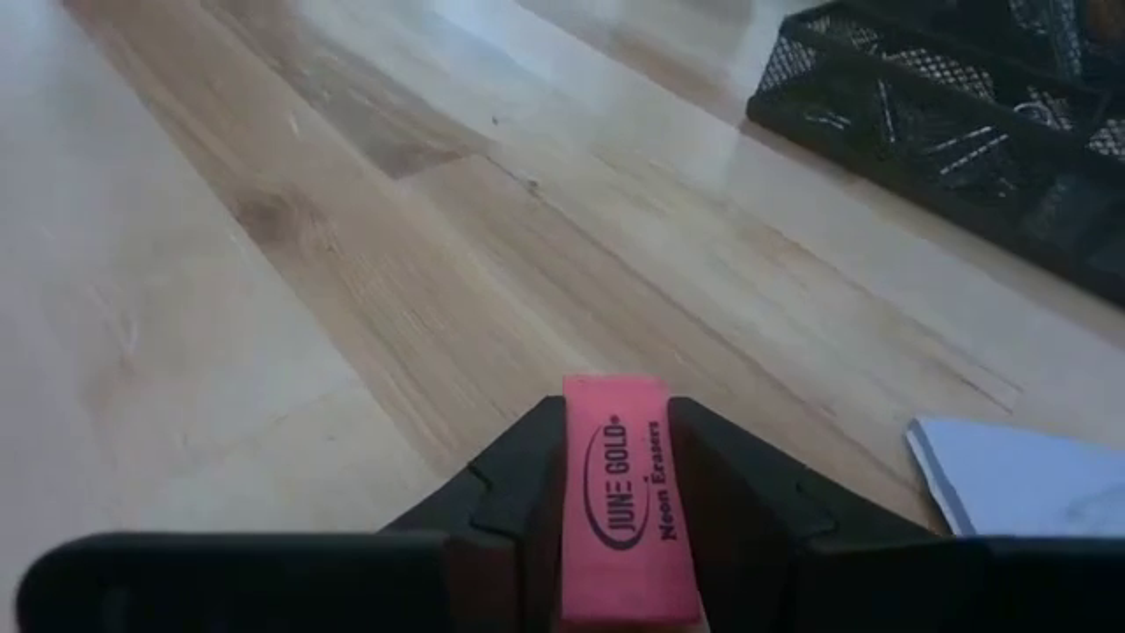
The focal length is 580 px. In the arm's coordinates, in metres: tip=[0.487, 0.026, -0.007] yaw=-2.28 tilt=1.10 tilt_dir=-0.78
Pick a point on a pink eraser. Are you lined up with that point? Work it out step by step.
Pink eraser: at (619, 493)
Spot straight below the gripper: (619, 415)
Gap right in the image ~ -0.002 m
Gap up in the image ~ -0.019 m
Image right, in the arm's axes = (cos(yaw), sin(yaw)) = (cos(-2.28), sin(-2.28)) = (-0.651, -0.759)
Image up, in the arm's axes = (-sin(yaw), cos(yaw)) = (0.759, -0.651)
Move = gap right * image right + gap up * image up = -0.002 * (-0.651, -0.759) + (-0.019) * (0.759, -0.651) = (-0.013, 0.014) m
Target = tip + move = (0.487, 0.026) + (-0.013, 0.014) = (0.474, 0.040) m
Distance to move = sqrt((-0.013)**2 + 0.014**2) = 0.019 m
Lined up (within 0.02 m)? 0.019 < 0.02, so yes
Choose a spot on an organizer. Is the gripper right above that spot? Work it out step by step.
Organizer: at (960, 115)
Spot straight below the gripper: (619, 415)
Gap right in the image ~ 0.113 m
Gap up in the image ~ 0.110 m
Image right, in the arm's axes = (cos(yaw), sin(yaw)) = (cos(-2.28), sin(-2.28)) = (-0.651, -0.759)
Image up, in the arm's axes = (-sin(yaw), cos(yaw)) = (0.759, -0.651)
Move = gap right * image right + gap up * image up = 0.113 * (-0.651, -0.759) + 0.110 * (0.759, -0.651) = (0.010, -0.157) m
Target = tip + move = (0.487, 0.026) + (0.010, -0.157) = (0.497, -0.131) m
Distance to move = sqrt(0.010**2 + (-0.157)**2) = 0.157 m
Lined up (within 0.02 m)? 0.157 >= 0.02, so no
